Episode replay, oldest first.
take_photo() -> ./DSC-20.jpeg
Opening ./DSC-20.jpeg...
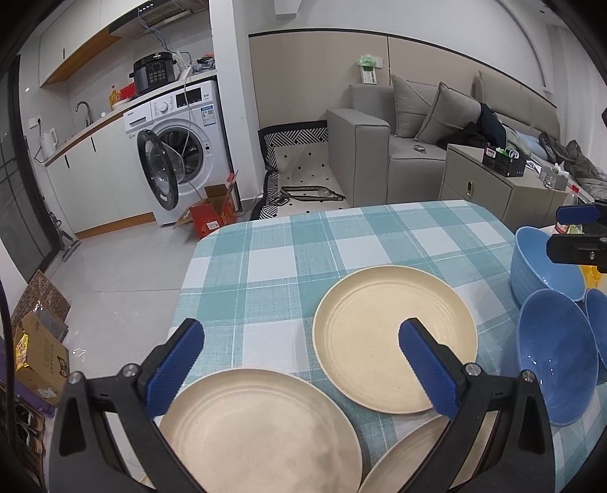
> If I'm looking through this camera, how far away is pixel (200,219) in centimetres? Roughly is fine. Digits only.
110
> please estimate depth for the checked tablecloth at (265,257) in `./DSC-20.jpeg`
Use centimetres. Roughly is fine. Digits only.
39
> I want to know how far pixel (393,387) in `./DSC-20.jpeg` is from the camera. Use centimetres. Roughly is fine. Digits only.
20
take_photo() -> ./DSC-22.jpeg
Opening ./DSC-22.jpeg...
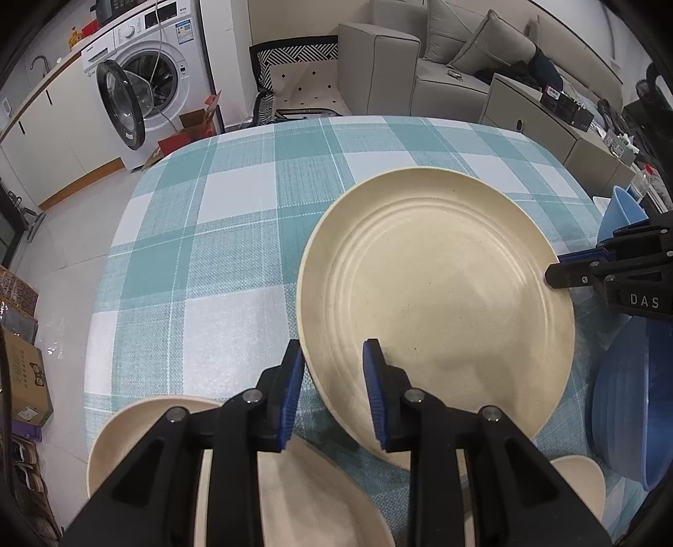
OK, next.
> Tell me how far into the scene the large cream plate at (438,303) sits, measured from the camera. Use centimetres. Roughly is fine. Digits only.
16
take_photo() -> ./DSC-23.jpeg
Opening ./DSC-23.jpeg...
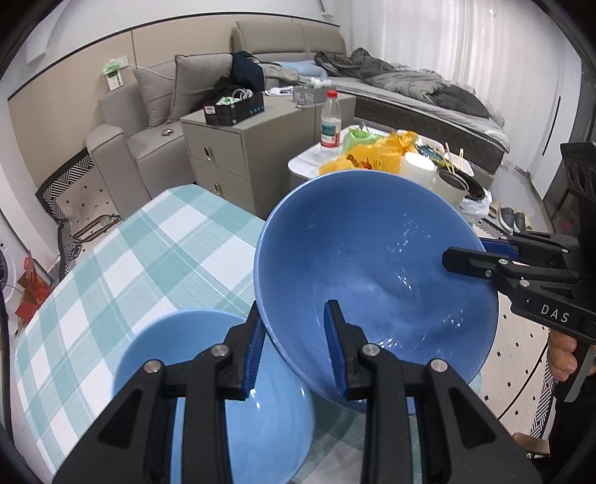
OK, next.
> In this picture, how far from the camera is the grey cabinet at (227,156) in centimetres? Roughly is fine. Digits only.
71
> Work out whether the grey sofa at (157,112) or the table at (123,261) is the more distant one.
grey sofa
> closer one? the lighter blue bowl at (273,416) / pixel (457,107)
lighter blue bowl at (273,416)
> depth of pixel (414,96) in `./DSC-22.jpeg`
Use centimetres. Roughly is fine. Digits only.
82
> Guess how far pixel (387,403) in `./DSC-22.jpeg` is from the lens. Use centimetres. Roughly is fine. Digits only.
7
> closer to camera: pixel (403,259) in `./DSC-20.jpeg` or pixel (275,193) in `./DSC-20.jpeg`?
pixel (403,259) in `./DSC-20.jpeg`
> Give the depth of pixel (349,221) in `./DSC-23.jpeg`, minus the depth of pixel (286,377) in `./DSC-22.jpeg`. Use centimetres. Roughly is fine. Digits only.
9
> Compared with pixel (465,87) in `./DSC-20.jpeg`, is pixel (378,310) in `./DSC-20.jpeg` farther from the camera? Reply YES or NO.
NO
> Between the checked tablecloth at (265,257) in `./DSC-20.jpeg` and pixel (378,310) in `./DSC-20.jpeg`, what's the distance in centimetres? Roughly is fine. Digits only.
20
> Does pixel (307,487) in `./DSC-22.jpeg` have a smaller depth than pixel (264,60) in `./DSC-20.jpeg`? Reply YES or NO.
YES
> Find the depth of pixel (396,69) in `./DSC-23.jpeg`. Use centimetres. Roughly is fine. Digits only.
147
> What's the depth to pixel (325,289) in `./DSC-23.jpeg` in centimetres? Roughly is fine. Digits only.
17
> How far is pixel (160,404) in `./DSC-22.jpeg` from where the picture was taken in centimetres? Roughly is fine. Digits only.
11
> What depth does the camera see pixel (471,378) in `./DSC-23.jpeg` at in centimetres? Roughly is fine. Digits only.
9
